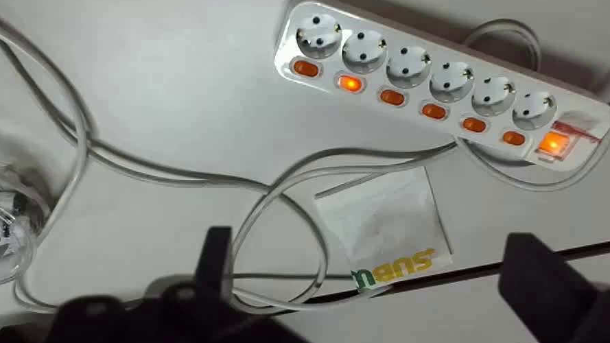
Is the point at (426, 243) nearer than 33 centimeters to the camera or not? Answer: No
What's the camera's distance to the point at (173, 255)? (in cm) Just the number. Answer: 60.4
what depth is the point at (540, 223) at
(in cm) Just the number. Answer: 61.9
Is it the point at (367, 327) or the point at (77, 19) that's closer to the camera? Answer: point at (77, 19)
Report the depth value at the point at (160, 89). (in cm) Just the number. Answer: 49.3
From where this photo was taken, how far away is the point at (543, 79)? (in cm) Just the number. Answer: 47.3
